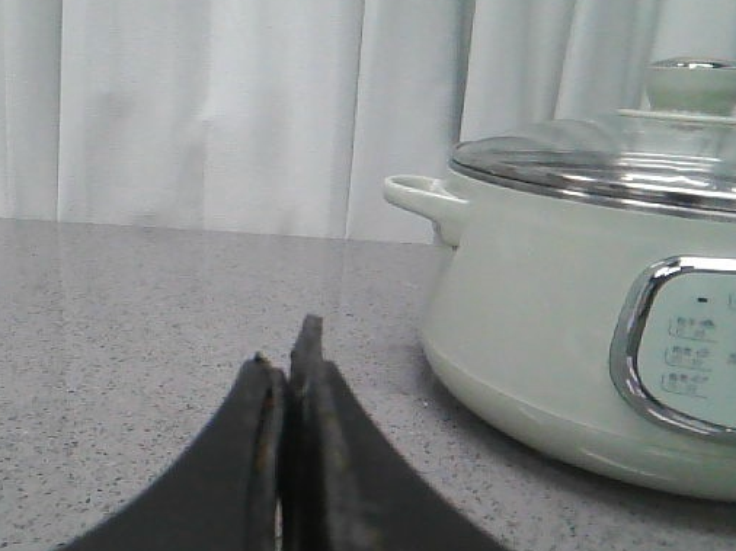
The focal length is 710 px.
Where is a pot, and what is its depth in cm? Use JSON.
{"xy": [591, 323], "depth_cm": 30.6}
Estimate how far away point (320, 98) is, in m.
0.755
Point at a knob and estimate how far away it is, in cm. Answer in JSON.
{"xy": [691, 85], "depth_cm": 36.1}
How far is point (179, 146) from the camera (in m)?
0.775
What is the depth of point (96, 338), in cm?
47.3
